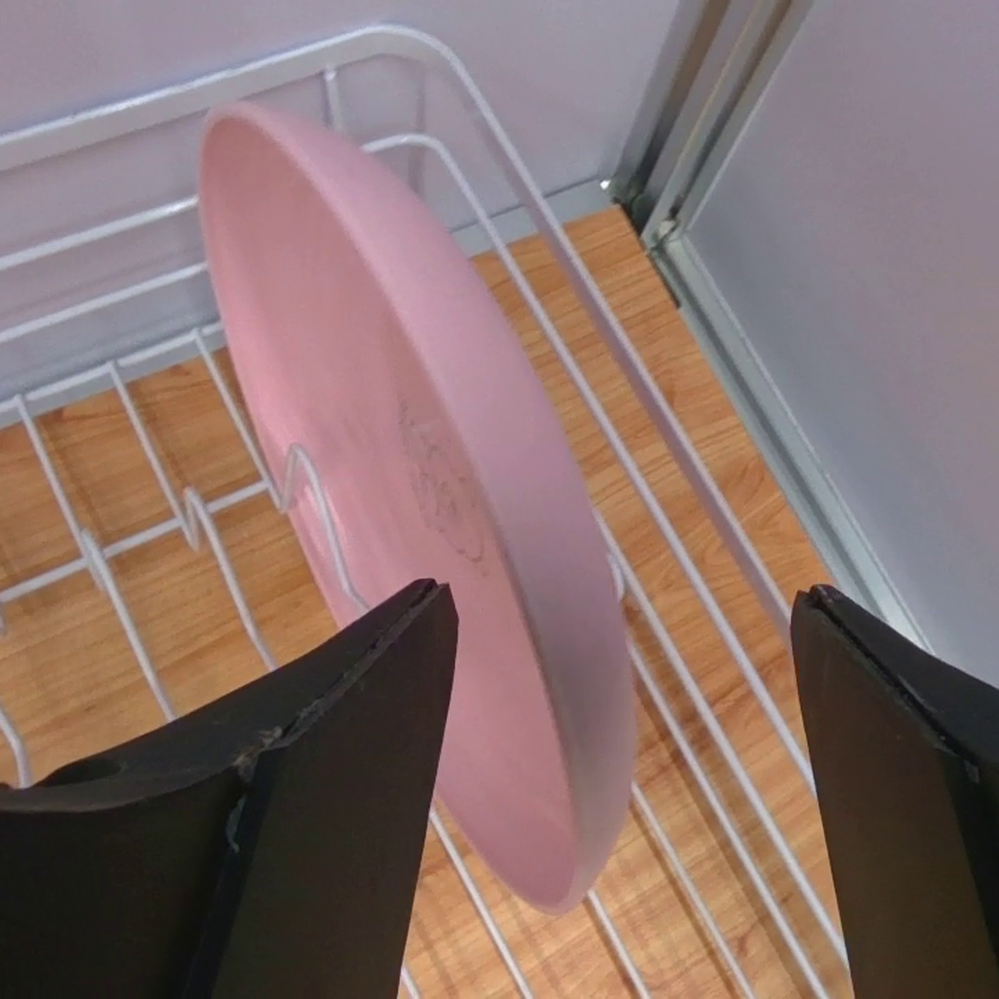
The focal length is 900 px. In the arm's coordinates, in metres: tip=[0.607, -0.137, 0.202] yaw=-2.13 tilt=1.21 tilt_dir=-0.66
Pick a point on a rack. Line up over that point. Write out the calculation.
Rack: pixel (709, 906)
Spot straight below the gripper: (618, 599)
Offset right in the image ~ 0.078 m
Offset up in the image ~ -0.069 m
Image right, in the arm's axes = (cos(yaw), sin(yaw)) = (cos(-2.13), sin(-2.13)) = (-0.531, -0.848)
Image up, in the arm's axes = (-sin(yaw), cos(yaw)) = (0.848, -0.531)
Move = offset right * image right + offset up * image up = 0.078 * (-0.531, -0.848) + (-0.069) * (0.848, -0.531) = (-0.100, -0.030) m
Goal = tip + move = (0.607, -0.137) + (-0.100, -0.030) = (0.507, -0.167) m
Distance to move = sqrt((-0.100)**2 + (-0.030)**2) = 0.104 m
Lined up to begin with (within 0.02 m)? 0.104 >= 0.02, so no
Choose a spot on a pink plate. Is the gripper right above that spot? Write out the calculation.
Pink plate: pixel (414, 330)
Spot straight below the gripper: (618, 599)
Offset right in the image ~ -0.035 m
Offset up in the image ~ 0.036 m
Image right, in the arm's axes = (cos(yaw), sin(yaw)) = (cos(-2.13), sin(-2.13)) = (-0.531, -0.848)
Image up, in the arm's axes = (-sin(yaw), cos(yaw)) = (0.848, -0.531)
Move = offset right * image right + offset up * image up = -0.035 * (-0.531, -0.848) + 0.036 * (0.848, -0.531) = (0.049, 0.011) m
Goal = tip + move = (0.607, -0.137) + (0.049, 0.011) = (0.656, -0.126) m
Distance to move = sqrt(0.049**2 + 0.011**2) = 0.050 m
Lined up (within 0.02 m)? 0.050 >= 0.02, so no
